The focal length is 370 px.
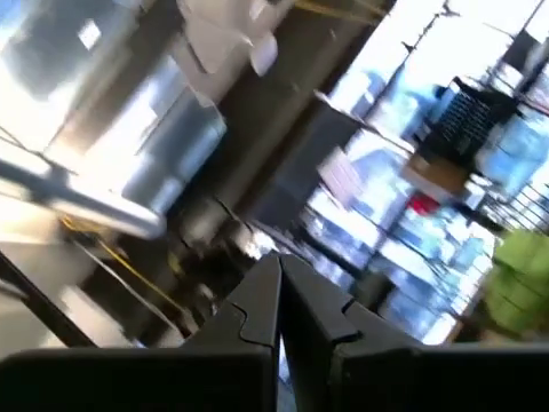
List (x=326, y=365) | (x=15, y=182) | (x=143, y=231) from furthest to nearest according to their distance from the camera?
1. (x=143, y=231)
2. (x=15, y=182)
3. (x=326, y=365)

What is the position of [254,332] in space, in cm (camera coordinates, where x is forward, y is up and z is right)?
(6.3, -2.1, -0.4)

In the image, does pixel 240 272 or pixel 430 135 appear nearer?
pixel 240 272

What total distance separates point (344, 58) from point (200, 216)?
6.924ft

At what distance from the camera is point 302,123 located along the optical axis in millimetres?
3784

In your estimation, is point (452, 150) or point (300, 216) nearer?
point (452, 150)

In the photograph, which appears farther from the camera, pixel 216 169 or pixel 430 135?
pixel 216 169

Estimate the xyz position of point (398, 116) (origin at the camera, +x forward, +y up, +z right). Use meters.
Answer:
(3.643, 0.859, 1.177)

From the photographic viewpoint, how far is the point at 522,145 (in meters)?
3.165

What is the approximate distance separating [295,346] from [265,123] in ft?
12.276

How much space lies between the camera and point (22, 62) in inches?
80.25

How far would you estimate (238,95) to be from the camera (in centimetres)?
374.3

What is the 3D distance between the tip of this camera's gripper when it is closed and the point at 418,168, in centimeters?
256.1

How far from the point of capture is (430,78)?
3572 millimetres

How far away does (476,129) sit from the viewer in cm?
233.3

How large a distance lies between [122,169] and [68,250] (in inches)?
43.54

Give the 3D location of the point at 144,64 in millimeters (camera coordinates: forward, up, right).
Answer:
(2714, 1059, -976)

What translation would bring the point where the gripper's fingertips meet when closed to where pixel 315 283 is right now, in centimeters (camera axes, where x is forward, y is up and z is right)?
(-2.4, 0.1, 0.6)

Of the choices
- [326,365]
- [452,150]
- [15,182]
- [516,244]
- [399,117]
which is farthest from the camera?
[399,117]

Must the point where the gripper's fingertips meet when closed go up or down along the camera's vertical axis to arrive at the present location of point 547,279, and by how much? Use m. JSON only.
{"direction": "down", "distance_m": 0.078}

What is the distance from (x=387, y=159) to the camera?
3.698 m

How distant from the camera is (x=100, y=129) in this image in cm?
261.6

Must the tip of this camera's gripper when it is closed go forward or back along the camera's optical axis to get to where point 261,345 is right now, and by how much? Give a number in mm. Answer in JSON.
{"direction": "back", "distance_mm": 51}

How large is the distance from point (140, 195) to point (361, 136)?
7.148ft

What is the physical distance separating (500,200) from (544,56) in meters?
1.179

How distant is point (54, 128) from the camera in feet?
7.653

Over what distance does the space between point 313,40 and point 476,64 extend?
4.896 ft
